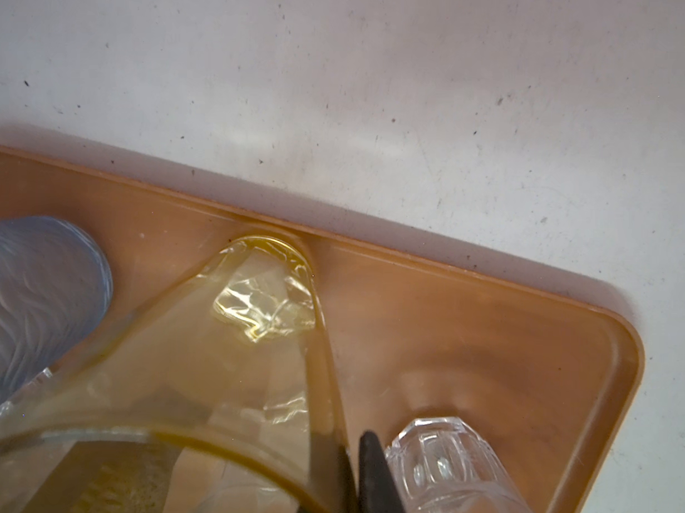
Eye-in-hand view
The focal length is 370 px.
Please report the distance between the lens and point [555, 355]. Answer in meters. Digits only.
0.214
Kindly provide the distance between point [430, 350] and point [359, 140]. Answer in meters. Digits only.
0.116
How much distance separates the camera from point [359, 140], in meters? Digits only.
0.187
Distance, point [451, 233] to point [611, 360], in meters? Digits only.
0.117
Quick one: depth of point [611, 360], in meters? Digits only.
0.214
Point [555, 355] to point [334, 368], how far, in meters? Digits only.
0.125
